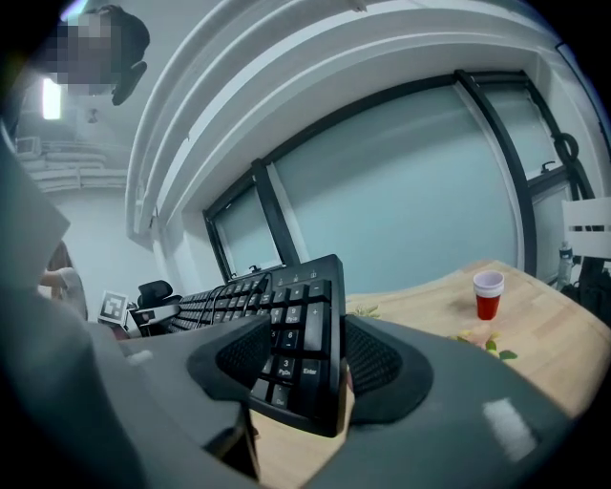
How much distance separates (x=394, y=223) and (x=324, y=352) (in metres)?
0.854

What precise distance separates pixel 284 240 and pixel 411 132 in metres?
1.070

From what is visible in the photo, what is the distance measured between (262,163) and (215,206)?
2.277 ft

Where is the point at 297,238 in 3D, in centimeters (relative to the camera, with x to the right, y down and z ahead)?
(-7.2, -2.8, 105.2)

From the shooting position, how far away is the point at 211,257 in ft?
4.372

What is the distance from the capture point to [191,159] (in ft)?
2.770

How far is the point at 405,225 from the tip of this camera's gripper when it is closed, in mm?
862

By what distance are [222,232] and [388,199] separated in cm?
150.2

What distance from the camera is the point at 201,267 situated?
47.84 inches

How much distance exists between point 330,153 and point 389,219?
1.809ft

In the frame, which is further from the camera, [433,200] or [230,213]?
[230,213]

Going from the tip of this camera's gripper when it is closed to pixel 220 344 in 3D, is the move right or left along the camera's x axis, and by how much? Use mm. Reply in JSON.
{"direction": "left", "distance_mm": 38}

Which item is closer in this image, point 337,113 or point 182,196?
point 337,113

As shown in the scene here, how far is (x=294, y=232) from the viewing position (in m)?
1.052

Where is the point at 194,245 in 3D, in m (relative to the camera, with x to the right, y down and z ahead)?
(-1.110, 0.038, 1.209)

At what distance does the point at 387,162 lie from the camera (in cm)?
71.5

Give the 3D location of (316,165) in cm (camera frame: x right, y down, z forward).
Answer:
(6.1, -51.0, 89.7)

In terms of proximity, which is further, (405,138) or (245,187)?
(245,187)

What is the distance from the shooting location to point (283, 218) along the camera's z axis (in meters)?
1.041

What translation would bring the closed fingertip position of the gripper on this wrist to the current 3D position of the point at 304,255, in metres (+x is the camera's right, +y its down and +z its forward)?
(-0.017, 0.046, 0.948)

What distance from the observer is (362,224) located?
0.844m

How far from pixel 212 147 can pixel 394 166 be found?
1236 mm

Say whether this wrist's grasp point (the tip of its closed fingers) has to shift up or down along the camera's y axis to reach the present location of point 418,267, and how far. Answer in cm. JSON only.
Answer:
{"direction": "down", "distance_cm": 10.2}

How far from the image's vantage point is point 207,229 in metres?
1.368

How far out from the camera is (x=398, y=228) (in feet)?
2.478
